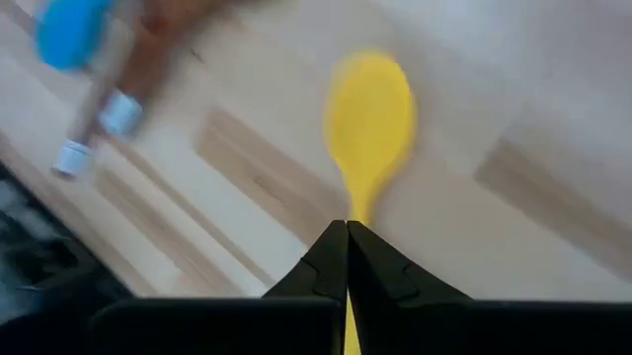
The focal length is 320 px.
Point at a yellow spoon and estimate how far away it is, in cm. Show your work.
Pixel: (369, 114)
Endpoints: (351, 215), (385, 54)
Size in pixels = √((385 − 351)² + (215 − 54)²) = 165 px
Actual size ≈ 8.4 cm
Depth = focal length × actual size / size in pixels = 320 × 8.4 / 165 = 16.3 cm
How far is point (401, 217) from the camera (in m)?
0.176
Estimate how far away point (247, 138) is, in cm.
20.6
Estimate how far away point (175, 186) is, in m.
0.235
